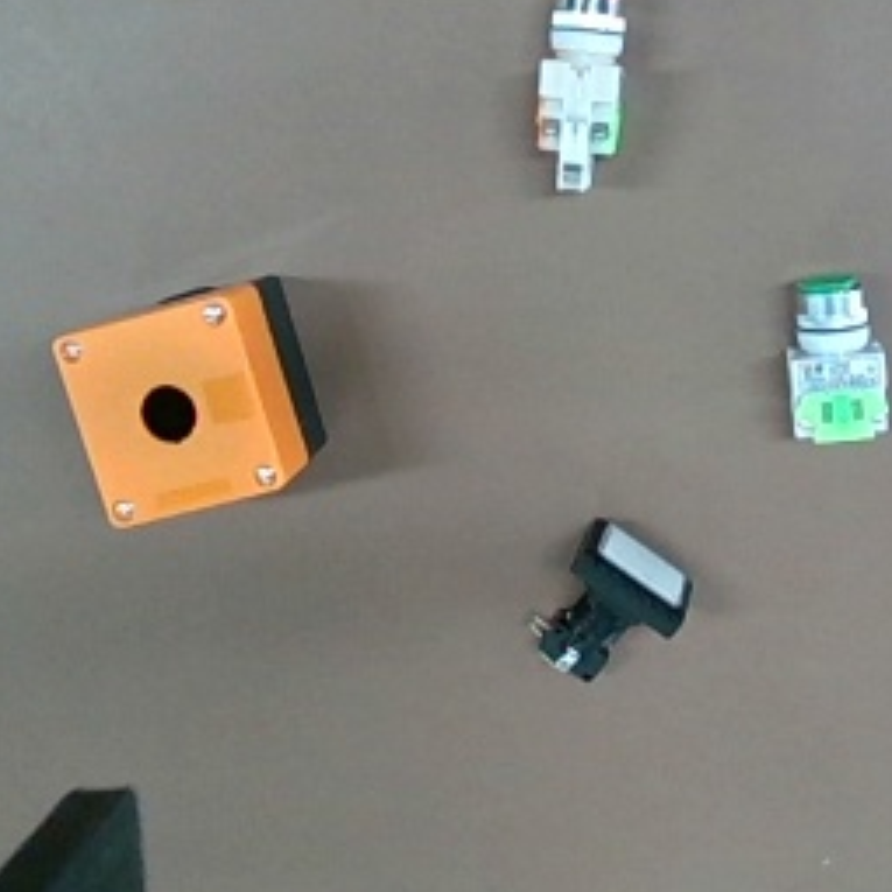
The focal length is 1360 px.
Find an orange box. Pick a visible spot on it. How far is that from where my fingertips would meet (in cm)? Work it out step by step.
Where the fingertips would meet: pixel (552, 814), depth ≈ 16.4 cm
Orange box: pixel (187, 393), depth ≈ 50.3 cm
Forward = object depth − fingertip depth = 50.3 − 16.4 = 33.9 cm
Right of the fingertips ≈ -15.7 cm
Down from the fingertips ≈ -2.8 cm
Straight-line distance = √(forward² + right² + down²) = √(33.9² + (-15.7)² + (-2.8)²) = 37.5 cm
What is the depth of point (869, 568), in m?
0.571
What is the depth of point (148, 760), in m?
0.596
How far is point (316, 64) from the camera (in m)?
0.546
